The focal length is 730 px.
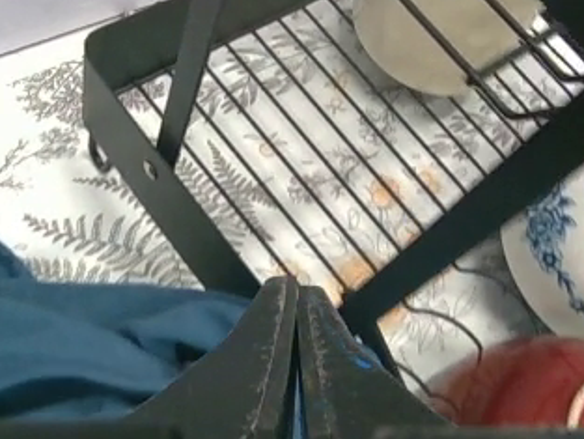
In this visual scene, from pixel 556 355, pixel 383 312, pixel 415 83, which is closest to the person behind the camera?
pixel 383 312

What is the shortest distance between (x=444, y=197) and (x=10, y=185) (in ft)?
0.72

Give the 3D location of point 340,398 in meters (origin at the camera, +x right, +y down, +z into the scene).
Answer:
(0.006, 0.021, 0.087)

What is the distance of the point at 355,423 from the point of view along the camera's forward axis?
0.08 meters

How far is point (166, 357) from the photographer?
0.860 feet

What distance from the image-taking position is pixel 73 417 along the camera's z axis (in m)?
0.24

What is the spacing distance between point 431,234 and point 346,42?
24.0 centimetres

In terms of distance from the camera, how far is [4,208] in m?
0.33

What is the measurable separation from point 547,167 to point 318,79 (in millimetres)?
252

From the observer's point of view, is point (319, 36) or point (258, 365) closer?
point (258, 365)

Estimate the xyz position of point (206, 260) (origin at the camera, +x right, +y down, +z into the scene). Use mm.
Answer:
(-37, 18, 321)

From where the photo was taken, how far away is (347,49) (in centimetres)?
42.0

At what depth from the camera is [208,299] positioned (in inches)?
10.84

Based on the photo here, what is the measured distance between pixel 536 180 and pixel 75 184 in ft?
0.77

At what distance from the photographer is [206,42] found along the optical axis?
0.25 metres

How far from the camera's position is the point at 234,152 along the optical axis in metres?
0.37

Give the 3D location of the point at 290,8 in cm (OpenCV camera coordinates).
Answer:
(-0.1, -12.1, 41.7)

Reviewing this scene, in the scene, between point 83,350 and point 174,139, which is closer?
point 83,350

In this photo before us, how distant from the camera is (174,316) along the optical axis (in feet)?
0.88

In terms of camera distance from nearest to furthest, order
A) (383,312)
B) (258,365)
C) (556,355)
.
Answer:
1. (258,365)
2. (383,312)
3. (556,355)

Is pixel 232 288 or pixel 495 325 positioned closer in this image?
pixel 232 288

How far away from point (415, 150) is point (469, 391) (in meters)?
0.14

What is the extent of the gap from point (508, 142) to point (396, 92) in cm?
7.2
